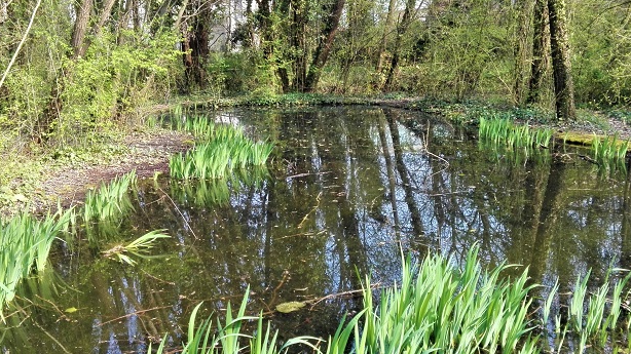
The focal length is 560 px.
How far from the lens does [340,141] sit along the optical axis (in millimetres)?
10939

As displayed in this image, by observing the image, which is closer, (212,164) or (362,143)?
(212,164)

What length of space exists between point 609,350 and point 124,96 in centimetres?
886

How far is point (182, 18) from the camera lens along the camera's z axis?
1226 centimetres

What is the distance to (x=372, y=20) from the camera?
19.8 m

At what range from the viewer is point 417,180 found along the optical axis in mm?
7574

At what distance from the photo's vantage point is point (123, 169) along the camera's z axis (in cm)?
804

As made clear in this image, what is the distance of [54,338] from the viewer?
3324 mm

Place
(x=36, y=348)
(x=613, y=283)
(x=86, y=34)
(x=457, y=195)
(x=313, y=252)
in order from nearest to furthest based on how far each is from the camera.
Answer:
1. (x=36, y=348)
2. (x=613, y=283)
3. (x=313, y=252)
4. (x=457, y=195)
5. (x=86, y=34)

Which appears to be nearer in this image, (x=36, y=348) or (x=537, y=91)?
(x=36, y=348)

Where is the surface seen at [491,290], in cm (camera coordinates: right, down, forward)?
(94, 61, 299)

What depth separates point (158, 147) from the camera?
389 inches

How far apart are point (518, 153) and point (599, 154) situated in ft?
4.16

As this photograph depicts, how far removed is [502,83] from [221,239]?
10327 mm

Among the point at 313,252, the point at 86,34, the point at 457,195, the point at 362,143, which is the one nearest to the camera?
the point at 313,252

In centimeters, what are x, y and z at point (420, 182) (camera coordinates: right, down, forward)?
(139, 7, 744)

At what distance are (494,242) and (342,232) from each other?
1.40 m

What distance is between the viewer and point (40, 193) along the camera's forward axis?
6239 mm

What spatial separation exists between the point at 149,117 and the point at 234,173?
435 cm

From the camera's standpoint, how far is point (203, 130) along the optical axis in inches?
426

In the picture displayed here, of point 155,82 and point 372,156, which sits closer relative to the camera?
point 372,156

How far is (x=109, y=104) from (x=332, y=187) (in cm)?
385

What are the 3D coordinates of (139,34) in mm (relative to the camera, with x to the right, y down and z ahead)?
(-3072, -2489, 9836)
